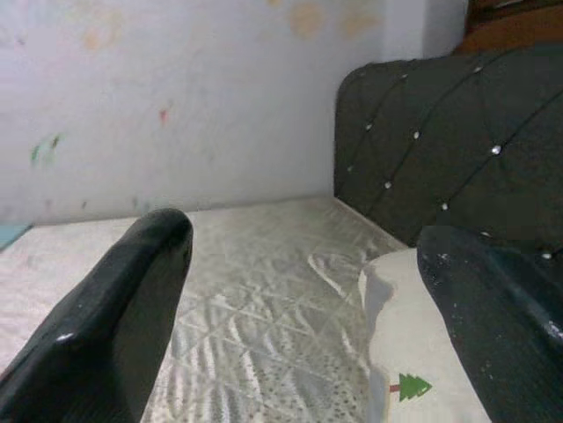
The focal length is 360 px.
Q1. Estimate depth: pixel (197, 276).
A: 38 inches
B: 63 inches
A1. A

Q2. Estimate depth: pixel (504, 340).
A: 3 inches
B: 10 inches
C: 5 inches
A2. A

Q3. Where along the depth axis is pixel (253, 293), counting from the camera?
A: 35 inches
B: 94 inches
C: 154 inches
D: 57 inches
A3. A

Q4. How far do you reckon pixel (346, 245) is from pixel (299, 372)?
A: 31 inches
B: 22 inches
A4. B

